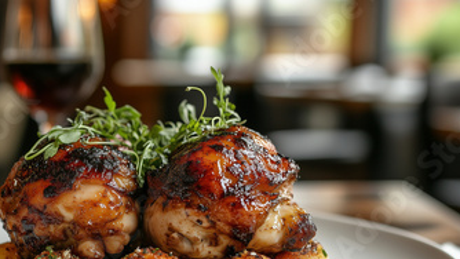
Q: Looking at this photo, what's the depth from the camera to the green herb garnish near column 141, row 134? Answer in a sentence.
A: I'd estimate 53.4 cm.
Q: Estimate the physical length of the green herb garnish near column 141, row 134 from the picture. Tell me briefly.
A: About 10.7 cm, I think.
